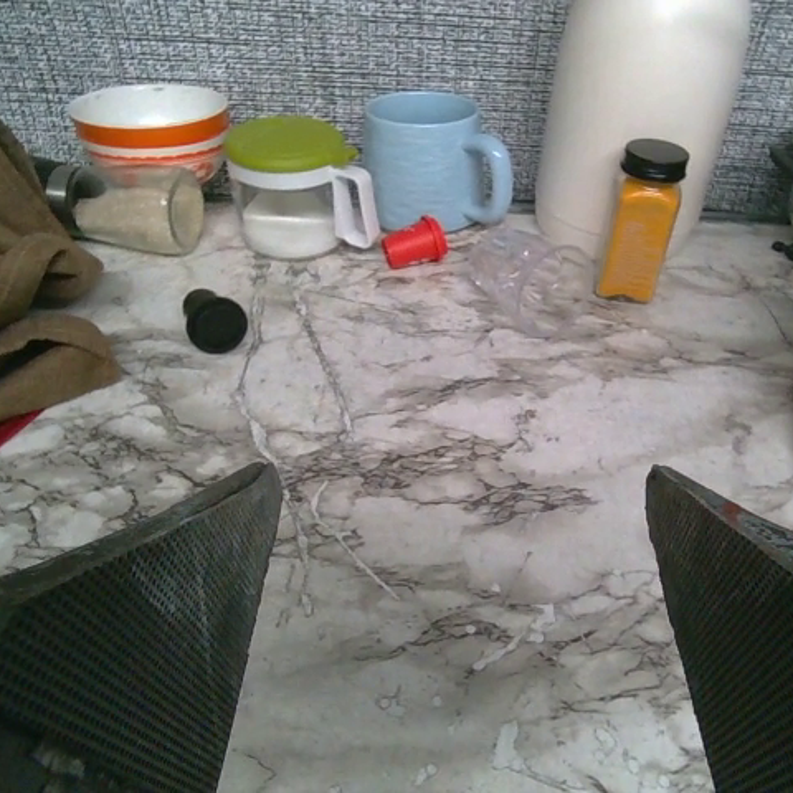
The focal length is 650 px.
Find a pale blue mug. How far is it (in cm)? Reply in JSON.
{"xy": [428, 152], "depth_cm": 47.2}
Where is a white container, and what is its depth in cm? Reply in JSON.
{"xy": [650, 66], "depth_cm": 41.9}
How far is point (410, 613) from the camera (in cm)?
28.6
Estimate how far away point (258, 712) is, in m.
0.25
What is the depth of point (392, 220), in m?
0.51
